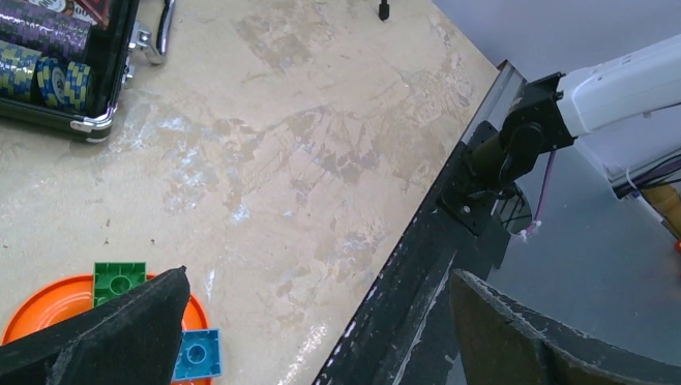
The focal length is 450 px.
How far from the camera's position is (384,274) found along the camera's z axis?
44.9 centimetres

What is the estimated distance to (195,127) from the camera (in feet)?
1.36

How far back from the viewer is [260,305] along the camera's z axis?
371 mm

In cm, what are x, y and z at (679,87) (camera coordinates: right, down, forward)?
(31.3, -9.7, 40.8)

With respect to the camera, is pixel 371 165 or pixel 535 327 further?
pixel 371 165

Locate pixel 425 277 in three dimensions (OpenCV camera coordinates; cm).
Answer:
(9.1, 9.1, 47.3)

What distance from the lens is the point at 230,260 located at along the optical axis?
376mm

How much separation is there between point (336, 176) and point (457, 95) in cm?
29.5

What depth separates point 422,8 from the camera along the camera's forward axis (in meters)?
0.73

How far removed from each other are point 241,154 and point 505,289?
340mm

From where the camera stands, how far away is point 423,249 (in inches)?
19.27

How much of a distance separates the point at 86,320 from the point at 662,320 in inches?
31.95

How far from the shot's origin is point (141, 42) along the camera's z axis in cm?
38.7

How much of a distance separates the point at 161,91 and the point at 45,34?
0.330 ft

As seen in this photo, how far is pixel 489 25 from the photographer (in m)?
0.77

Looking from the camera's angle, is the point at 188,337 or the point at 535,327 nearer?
the point at 535,327

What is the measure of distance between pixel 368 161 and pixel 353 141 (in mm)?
30

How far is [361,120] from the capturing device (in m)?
0.54

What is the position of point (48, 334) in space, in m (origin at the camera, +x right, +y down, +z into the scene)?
(-0.059, 0.029, 0.089)

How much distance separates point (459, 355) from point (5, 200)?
412 mm

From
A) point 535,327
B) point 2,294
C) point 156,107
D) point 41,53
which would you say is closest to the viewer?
point 535,327

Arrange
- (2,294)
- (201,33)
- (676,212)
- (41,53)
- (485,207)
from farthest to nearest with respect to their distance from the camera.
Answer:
(676,212)
(485,207)
(201,33)
(41,53)
(2,294)
